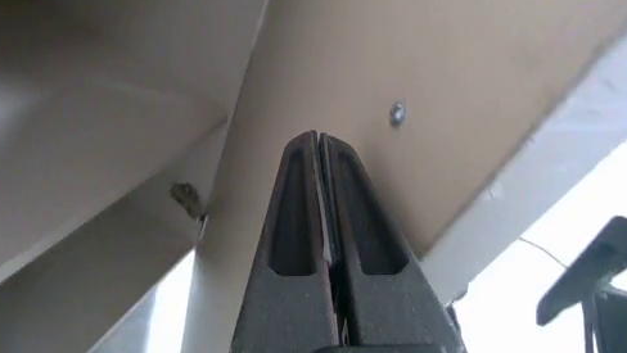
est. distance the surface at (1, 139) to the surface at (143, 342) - 408 mm
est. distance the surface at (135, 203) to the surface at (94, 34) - 266 mm
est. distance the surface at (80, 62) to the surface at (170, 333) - 439 mm
